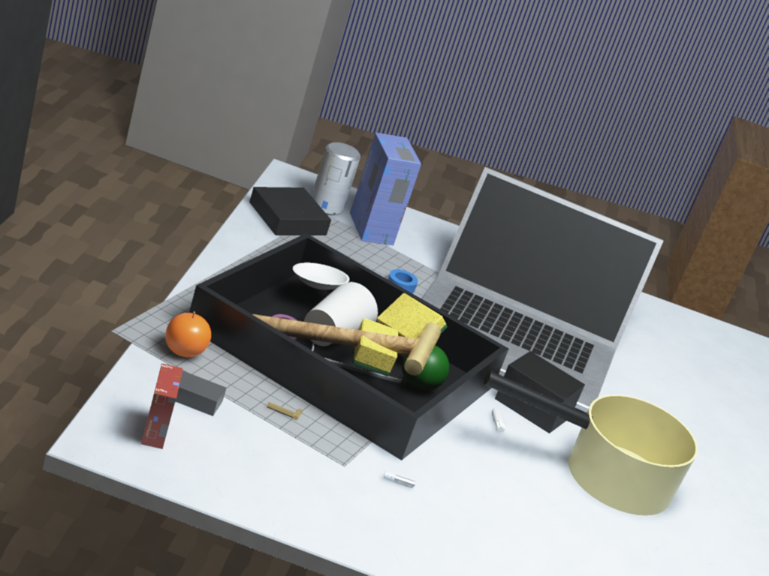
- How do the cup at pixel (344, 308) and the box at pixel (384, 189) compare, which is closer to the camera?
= cup
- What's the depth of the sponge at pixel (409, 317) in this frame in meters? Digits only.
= 2.10
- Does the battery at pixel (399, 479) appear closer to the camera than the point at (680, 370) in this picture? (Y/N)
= Y.
